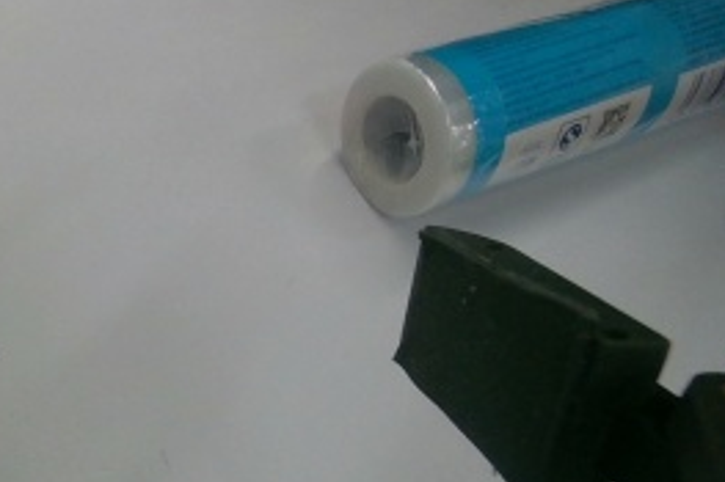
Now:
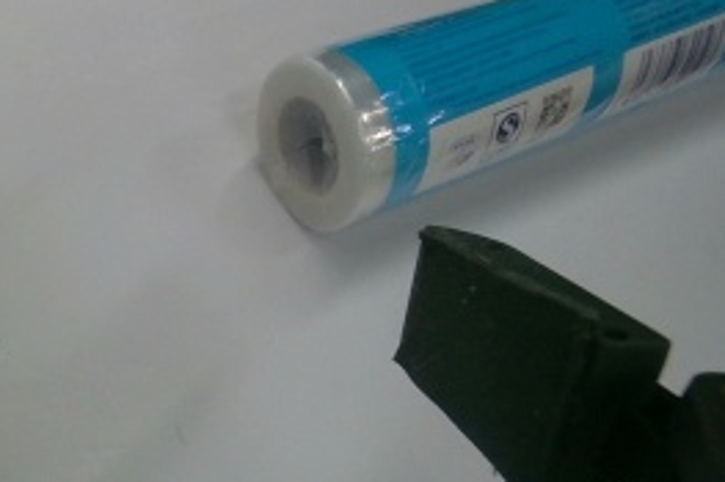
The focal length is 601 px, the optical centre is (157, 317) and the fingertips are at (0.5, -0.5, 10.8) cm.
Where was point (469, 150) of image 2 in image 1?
[535, 154]
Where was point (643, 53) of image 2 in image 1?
[696, 76]
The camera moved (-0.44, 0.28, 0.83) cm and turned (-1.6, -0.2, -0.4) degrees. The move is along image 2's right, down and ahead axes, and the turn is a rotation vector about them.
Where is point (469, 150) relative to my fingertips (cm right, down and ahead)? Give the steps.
In image 1: (535, 154)
Lens distortion: too large to triangulate
Depth by eye ≈ 19.9 cm
Right of the camera = (x - centre x) × depth / focal length = (469 - 157) × 19.9 / 601 = 10.3 cm
Down from the camera = (y - centre y) × depth / focal length = (150 - 317) × 19.9 / 601 = -5.5 cm
Offset = (right, down, depth) - fingertips = (10.3, -5.5, 19.9) - (0.5, -0.5, 10.8) = (9.8, -5.0, 9.1) cm
Would closing now pinch that exact spot? no
